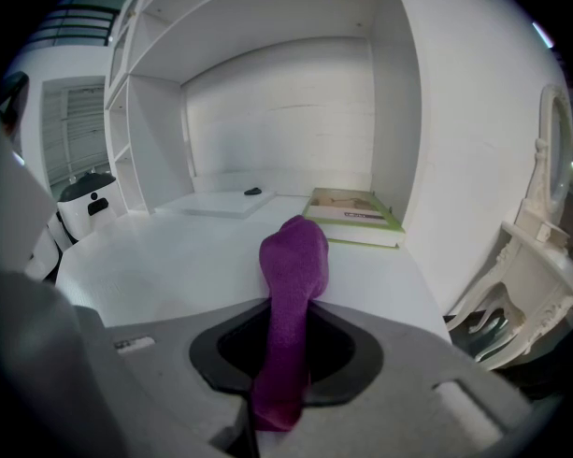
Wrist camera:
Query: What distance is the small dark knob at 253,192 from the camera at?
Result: 42.2 cm
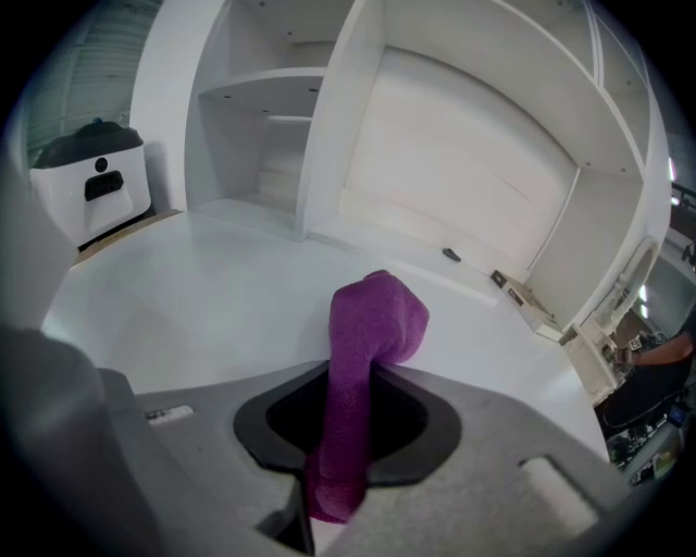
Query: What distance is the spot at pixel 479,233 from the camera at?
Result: 39.9 cm
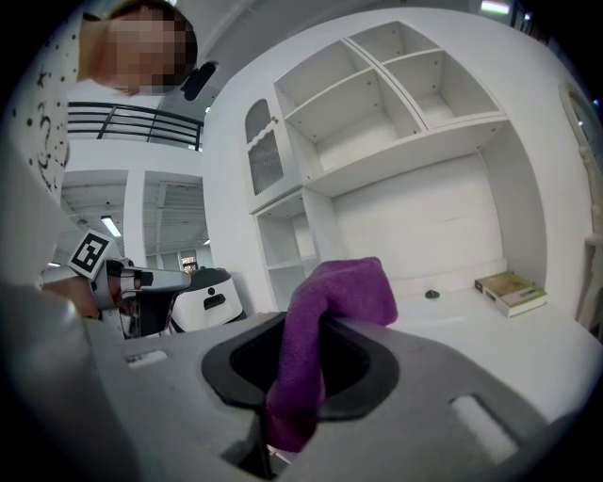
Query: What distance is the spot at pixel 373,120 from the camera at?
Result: 48.3 cm
